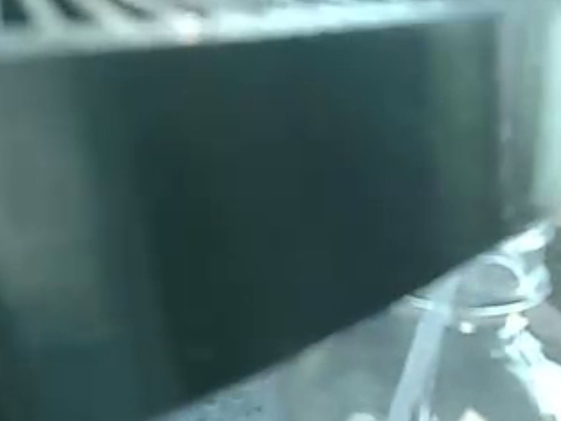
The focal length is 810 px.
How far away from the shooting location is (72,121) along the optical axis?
0.037 metres

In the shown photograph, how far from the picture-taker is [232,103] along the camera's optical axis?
0.041 metres

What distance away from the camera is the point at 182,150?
3.9cm

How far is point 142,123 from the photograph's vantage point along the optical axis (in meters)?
0.038

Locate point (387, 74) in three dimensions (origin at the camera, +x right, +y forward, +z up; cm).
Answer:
(0.6, 4.5, 0.7)

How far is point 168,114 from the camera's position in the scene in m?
0.039

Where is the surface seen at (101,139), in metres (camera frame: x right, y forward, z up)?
(-0.008, 0.037, 0.003)

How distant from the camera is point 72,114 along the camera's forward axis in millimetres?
37

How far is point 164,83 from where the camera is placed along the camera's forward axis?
0.039 metres

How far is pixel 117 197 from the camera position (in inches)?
1.48

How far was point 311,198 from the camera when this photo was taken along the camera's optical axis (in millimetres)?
43

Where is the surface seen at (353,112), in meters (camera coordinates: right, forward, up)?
(0.004, 0.044, 0.005)
